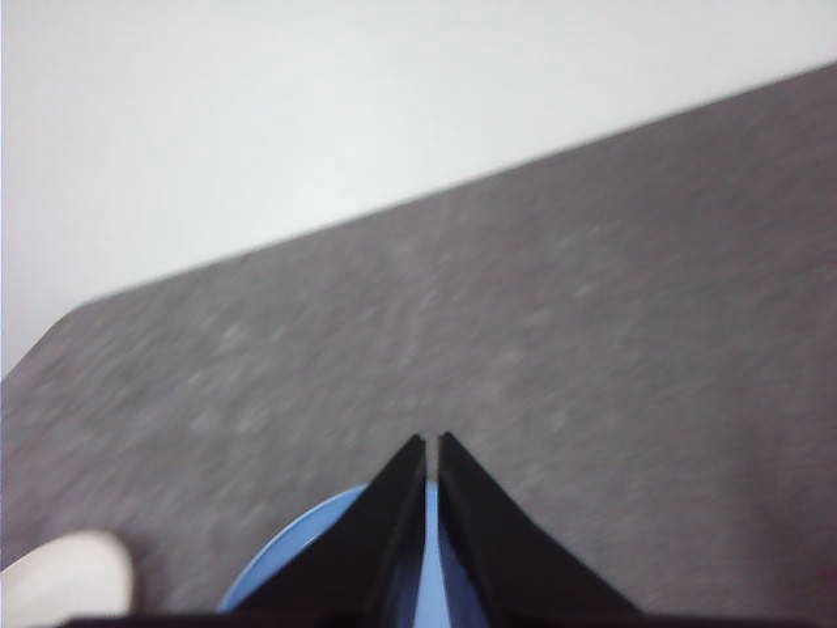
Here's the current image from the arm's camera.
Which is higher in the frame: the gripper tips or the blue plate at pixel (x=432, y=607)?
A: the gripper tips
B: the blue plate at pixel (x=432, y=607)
A

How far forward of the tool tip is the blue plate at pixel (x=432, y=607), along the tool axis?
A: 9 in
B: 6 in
B

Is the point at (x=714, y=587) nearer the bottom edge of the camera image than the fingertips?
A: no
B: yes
B

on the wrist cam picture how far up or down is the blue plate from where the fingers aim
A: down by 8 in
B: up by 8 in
A

